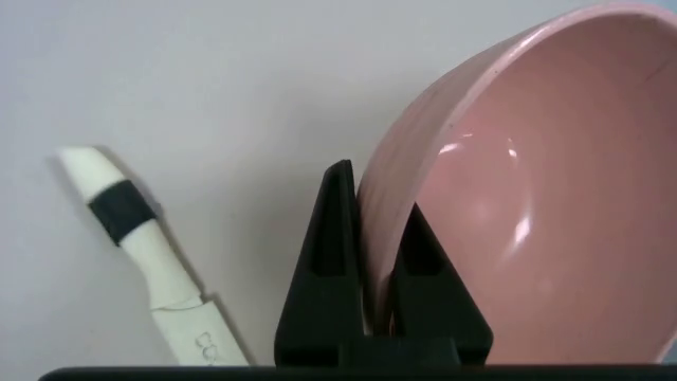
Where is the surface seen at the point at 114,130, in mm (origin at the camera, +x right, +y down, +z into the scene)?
(-145, -41, 223)

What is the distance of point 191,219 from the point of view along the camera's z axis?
0.724ft

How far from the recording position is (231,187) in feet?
0.764

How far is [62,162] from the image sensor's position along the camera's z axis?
0.690ft

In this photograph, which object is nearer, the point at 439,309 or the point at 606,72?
the point at 439,309

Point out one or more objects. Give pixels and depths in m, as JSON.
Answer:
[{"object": "bowl", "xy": [529, 202], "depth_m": 0.164}, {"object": "white spoon", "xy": [143, 243], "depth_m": 0.198}]

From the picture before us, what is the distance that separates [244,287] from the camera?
0.218 metres

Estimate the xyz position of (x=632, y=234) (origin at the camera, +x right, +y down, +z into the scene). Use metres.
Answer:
(0.126, 0.017, 0.147)

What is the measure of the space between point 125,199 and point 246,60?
0.133m

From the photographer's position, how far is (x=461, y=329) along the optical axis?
67 millimetres

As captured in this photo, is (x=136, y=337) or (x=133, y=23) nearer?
(x=136, y=337)

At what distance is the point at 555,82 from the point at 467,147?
41mm

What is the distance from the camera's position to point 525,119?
144 mm

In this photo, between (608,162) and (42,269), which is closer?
(608,162)

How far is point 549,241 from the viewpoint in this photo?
0.536 feet

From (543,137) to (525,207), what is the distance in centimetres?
3.5

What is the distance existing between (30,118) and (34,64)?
0.038 m

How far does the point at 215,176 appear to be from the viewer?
23.2cm
